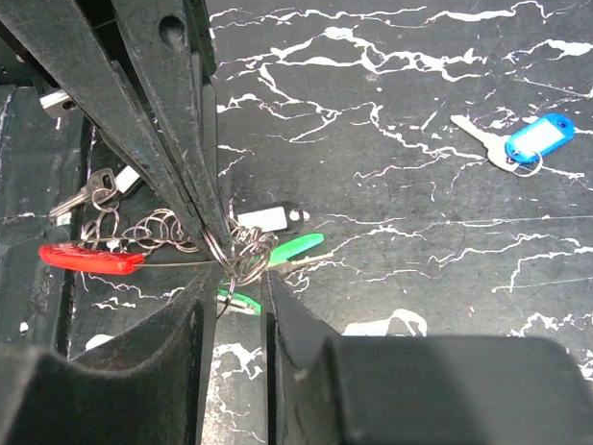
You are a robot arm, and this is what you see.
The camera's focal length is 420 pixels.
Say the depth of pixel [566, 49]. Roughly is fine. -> ~31 cm.
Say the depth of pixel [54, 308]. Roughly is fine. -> ~25 cm.
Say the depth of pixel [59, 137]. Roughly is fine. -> ~29 cm.
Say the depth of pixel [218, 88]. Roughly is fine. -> ~30 cm.
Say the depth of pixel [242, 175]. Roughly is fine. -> ~28 cm.
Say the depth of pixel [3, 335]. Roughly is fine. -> ~25 cm.
